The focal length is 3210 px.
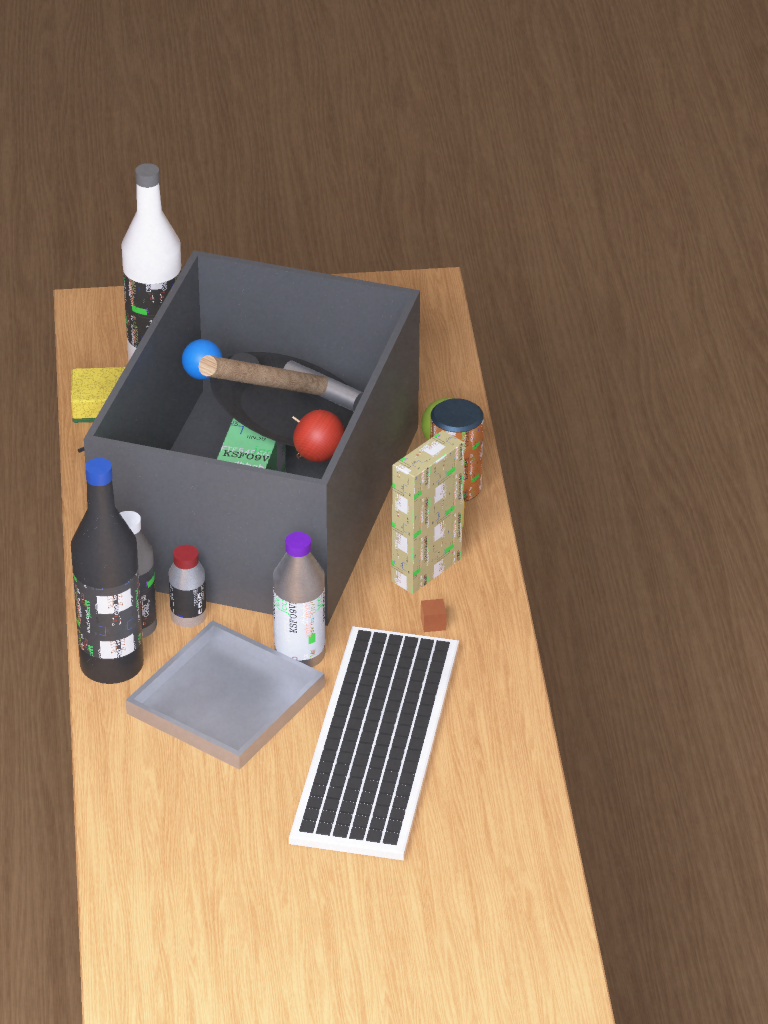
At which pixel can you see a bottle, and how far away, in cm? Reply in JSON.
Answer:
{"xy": [299, 602], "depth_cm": 374.2}

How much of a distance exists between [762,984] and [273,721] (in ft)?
3.258

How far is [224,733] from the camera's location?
12.211ft

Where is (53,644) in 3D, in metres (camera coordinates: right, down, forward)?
(-0.502, 0.201, 4.871)

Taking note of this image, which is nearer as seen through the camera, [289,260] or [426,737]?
[426,737]

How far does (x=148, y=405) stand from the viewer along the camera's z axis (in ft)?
13.093

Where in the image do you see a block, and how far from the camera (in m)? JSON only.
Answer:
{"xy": [433, 615], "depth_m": 3.846}

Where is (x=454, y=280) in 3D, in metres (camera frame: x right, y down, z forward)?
(0.097, -0.318, 4.412)

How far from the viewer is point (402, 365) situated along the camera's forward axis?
4.003 meters

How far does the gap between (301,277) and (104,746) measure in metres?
0.698

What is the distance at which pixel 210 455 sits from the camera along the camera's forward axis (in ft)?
13.494

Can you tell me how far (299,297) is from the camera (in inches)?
160.35

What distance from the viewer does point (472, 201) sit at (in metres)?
5.779

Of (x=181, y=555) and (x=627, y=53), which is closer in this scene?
(x=181, y=555)

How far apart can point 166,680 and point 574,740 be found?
108.0cm

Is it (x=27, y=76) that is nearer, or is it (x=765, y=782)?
(x=765, y=782)

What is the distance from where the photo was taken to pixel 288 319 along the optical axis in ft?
13.453

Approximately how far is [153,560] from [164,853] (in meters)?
0.397

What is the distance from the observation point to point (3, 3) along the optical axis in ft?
20.646
